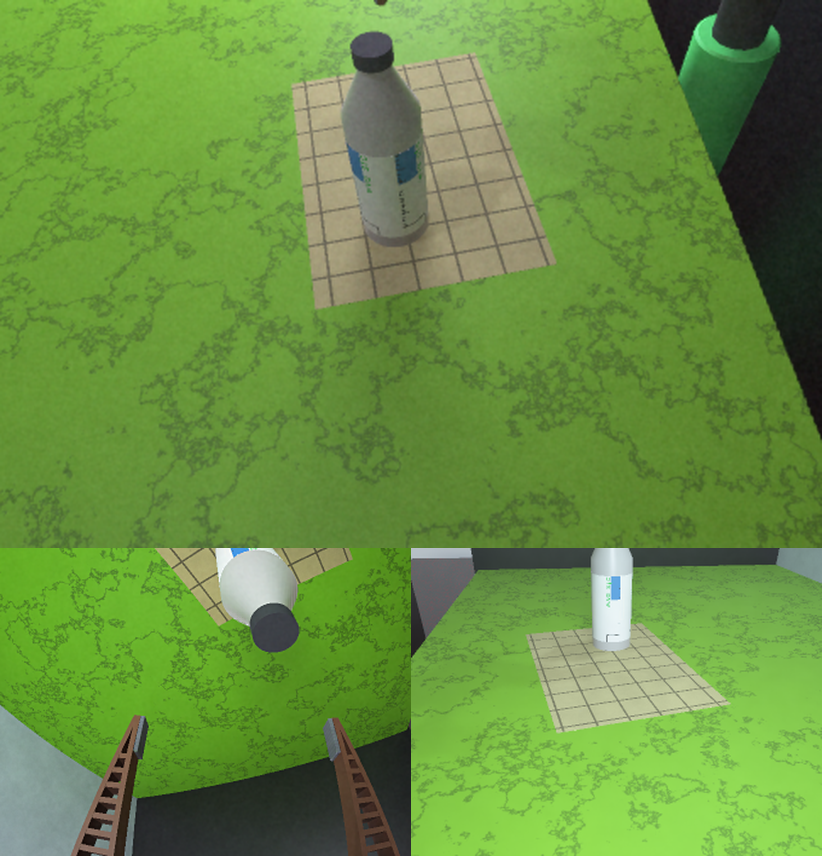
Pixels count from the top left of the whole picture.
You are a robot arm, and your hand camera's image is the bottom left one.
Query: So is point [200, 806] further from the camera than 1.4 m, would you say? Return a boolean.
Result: false
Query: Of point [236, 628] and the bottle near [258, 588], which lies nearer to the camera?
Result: bottle near [258, 588]
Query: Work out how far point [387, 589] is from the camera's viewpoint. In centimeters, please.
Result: 30.3
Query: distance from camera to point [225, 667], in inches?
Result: 17.0
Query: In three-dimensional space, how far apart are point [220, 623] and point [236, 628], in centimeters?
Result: 2.5
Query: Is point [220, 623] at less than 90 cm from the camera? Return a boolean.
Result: true
